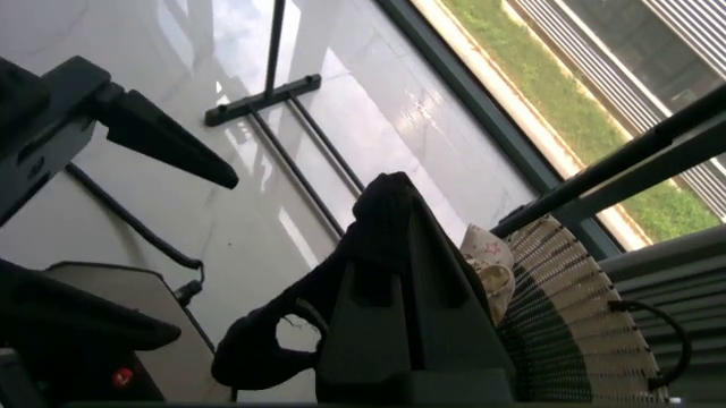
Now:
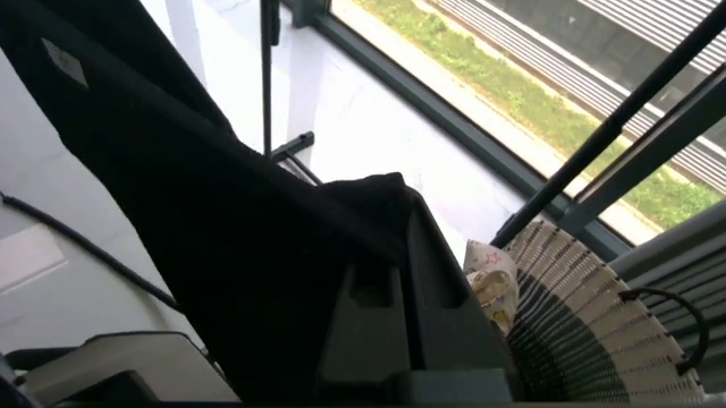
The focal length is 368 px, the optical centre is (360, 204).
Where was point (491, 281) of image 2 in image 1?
[489, 274]
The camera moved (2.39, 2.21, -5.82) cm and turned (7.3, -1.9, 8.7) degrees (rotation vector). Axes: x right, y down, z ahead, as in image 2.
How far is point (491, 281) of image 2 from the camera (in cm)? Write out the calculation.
Match in image 1: (489, 274)
Lens distortion: small
Corrected for the turn = (489, 274) rotated by (-7.3, 1.9, -8.7) degrees = (520, 303)
Shift in x = 520 - 491 = 29 px
Pixels from centre = 520 - 360 = 160 px
Depth = (focal length * move right - pixels from centre * move ahead) / shift = (368 * 2.39 - 160 * (-5.82)) / 29 = (879.52 - (-931.2)) / 29 = 1810.72 / 29 = 62.4 cm
